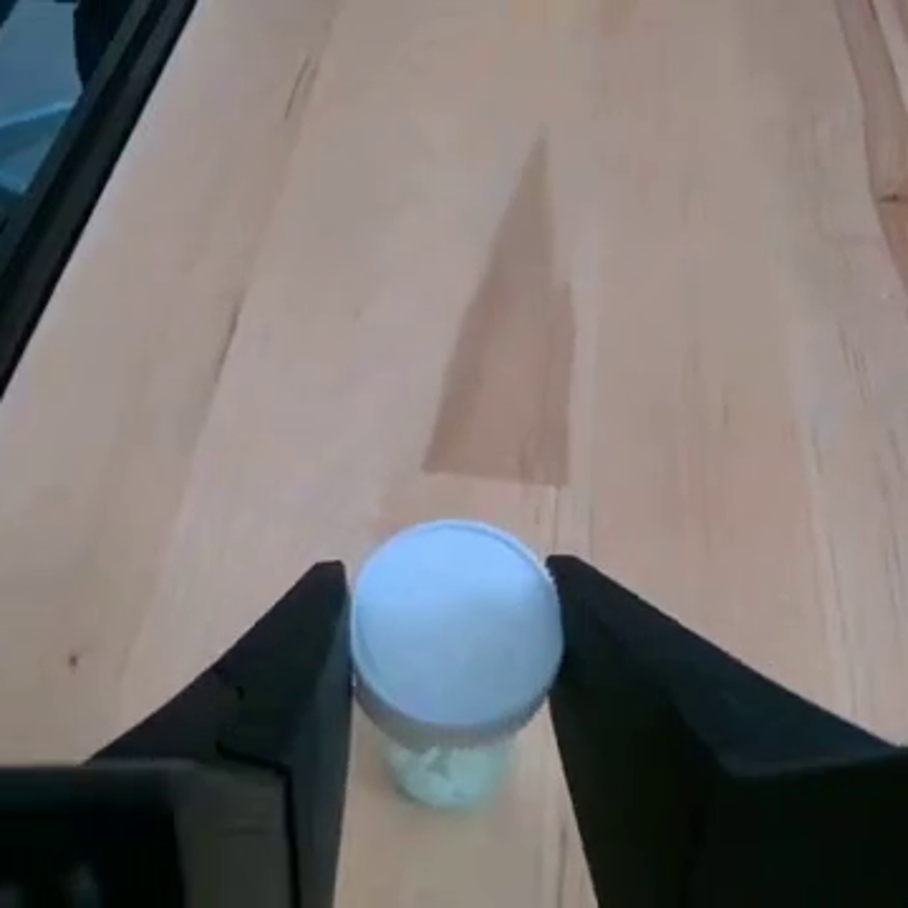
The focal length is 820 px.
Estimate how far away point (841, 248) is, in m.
0.208
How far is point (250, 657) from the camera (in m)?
0.077
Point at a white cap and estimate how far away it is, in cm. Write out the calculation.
Location: (452, 601)
Edges: (456, 520), (456, 745)
Apparent span = 745 - 520 = 225 px
Actual span ≈ 2.7 cm
Distance from the camera = focal length · actual span / apparent span = 820 · 2.7 / 225 = 9.8 cm
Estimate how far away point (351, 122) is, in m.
0.244
